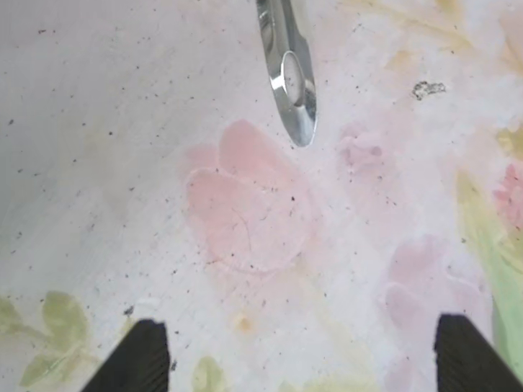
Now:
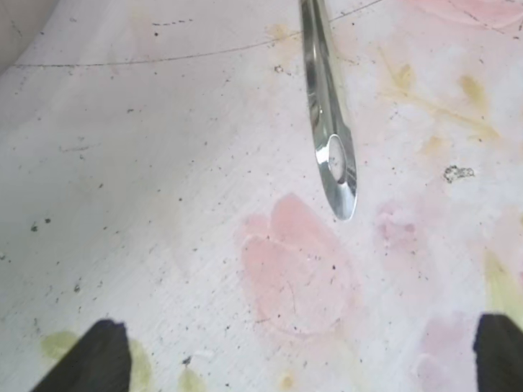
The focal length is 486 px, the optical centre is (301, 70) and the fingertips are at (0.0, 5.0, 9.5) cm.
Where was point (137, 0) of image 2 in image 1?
out of view
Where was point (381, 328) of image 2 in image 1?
[346, 260]
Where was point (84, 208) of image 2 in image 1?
out of view
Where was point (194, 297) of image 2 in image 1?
[134, 241]
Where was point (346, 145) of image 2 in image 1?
[303, 63]
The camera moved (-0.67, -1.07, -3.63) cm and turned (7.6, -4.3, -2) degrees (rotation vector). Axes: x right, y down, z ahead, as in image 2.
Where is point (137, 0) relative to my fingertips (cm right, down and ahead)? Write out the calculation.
Same point in image 1: out of view, so can't triangulate
Depth by eye ~ 27.0 cm
Right of the camera ~ -9.1 cm
Down from the camera ~ -3.7 cm
Offset = (right, down, depth) - fingertips = (-9.1, -3.7, 27.0) - (0.0, 5.0, 9.5) = (-9.1, -8.7, 17.5) cm
If I closed now, would that point be between the fingertips? no
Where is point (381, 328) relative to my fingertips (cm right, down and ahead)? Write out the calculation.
Same point in image 1: (346, 260)
Lens distortion: small, but non-square pixels can throw off triangulation
Depth by eye ~ 24.8 cm
Right of the camera ~ 4.1 cm
Down from the camera ~ 12.4 cm
Offset = (right, down, depth) - fingertips = (4.1, 12.4, 24.8) - (0.0, 5.0, 9.5) = (4.1, 7.4, 15.3) cm
If I closed now, would that point be between the fingertips? no
